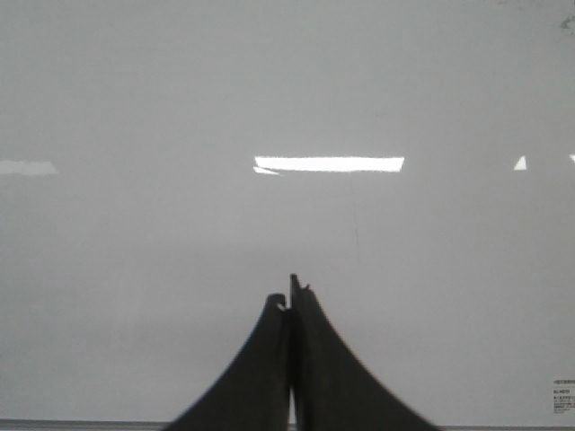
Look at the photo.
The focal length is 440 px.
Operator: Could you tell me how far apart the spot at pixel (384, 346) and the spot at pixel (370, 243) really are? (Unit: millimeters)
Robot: 82
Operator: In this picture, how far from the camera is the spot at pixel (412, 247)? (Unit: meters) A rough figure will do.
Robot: 0.35
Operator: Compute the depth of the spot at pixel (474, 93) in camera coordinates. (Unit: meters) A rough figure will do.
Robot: 0.36
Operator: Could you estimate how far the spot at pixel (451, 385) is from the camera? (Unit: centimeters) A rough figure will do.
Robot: 35
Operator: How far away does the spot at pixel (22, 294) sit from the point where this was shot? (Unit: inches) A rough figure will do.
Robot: 14
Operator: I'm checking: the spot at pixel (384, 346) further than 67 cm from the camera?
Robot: No
